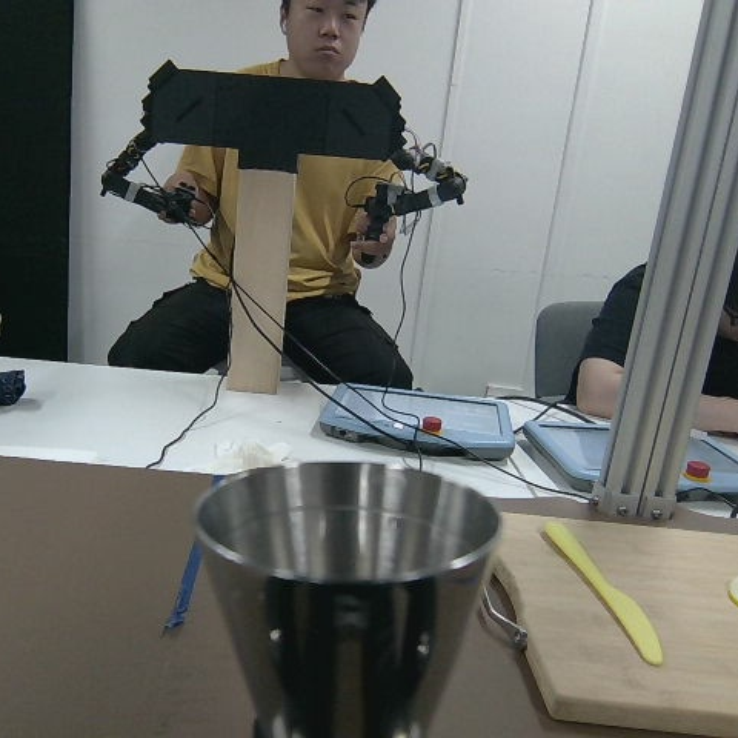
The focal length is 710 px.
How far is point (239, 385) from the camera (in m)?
1.30
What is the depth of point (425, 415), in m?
1.15
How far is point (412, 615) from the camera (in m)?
0.22
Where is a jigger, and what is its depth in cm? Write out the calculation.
Position in the image: (334, 641)
Opposite edges: (219, 600), (478, 600)
Size in the image = 478 - 219 = 259 px
Physical size ≈ 8.5 cm
Distance from the camera = focal length * physical size / size in the image = 710 * 8.5 / 259 = 23.3 cm
